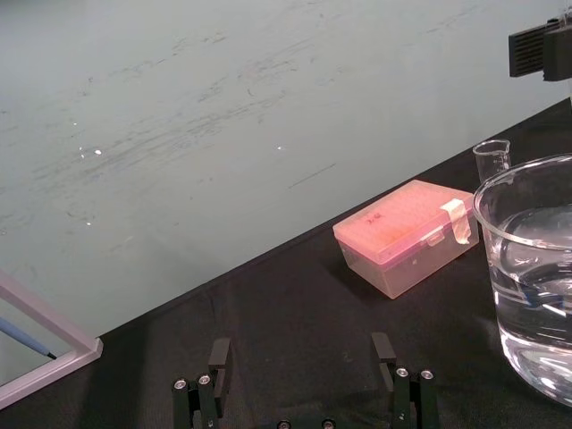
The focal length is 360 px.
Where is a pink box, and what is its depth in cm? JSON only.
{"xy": [407, 235], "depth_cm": 28.6}
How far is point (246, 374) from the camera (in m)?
0.292
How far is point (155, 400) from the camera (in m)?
0.313
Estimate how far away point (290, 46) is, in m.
0.619
